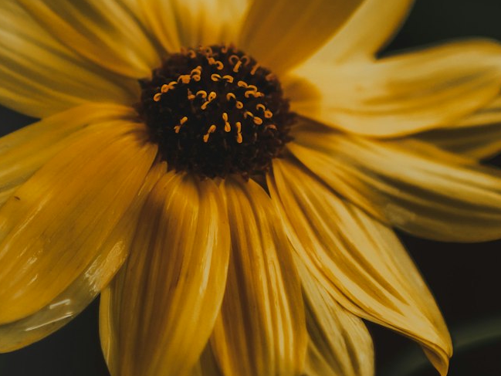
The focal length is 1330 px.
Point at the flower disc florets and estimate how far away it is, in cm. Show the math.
Pixel: (215, 113)
Edges: (140, 82), (288, 138)
Size in pixels = √((288 - 140)² + (138 - 82)²) = 158 px
True size ≈ 1.7 cm
Depth = focal length × true size / size in pixels = 1330 × 1.7 / 158 = 14.3 cm
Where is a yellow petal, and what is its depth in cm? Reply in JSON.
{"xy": [169, 293], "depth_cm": 12.7}
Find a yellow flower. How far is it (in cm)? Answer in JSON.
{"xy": [213, 140], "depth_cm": 13.9}
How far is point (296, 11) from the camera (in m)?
0.14
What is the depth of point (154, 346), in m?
0.12
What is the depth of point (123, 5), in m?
0.14
